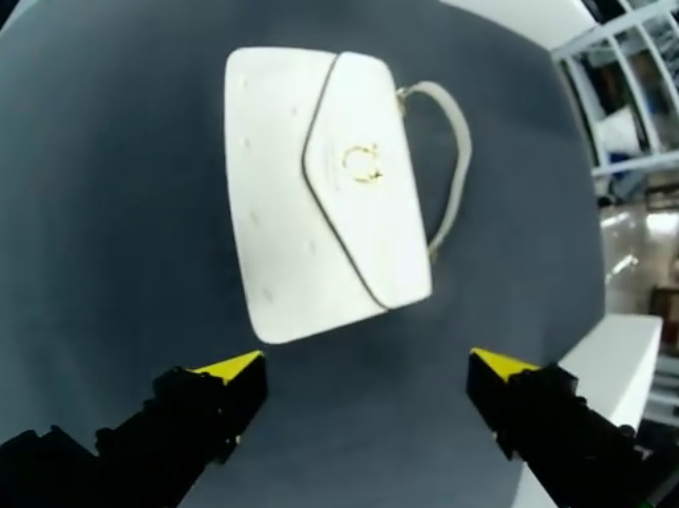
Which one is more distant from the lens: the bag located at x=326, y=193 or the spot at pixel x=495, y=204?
spot at pixel x=495, y=204
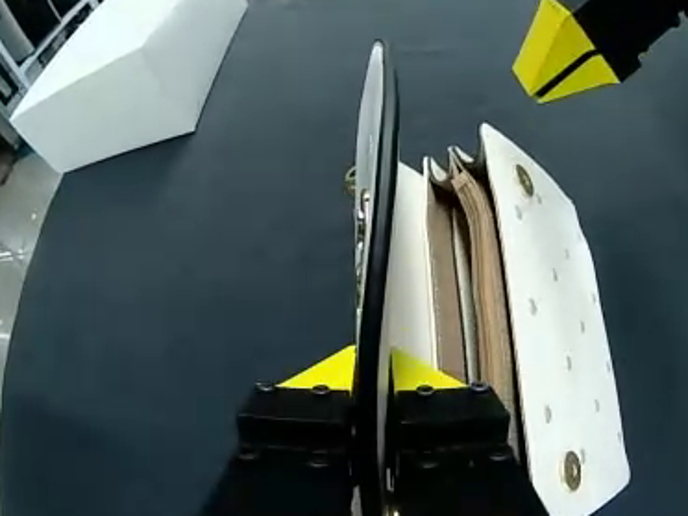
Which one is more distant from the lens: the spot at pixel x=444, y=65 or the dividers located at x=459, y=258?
spot at pixel x=444, y=65
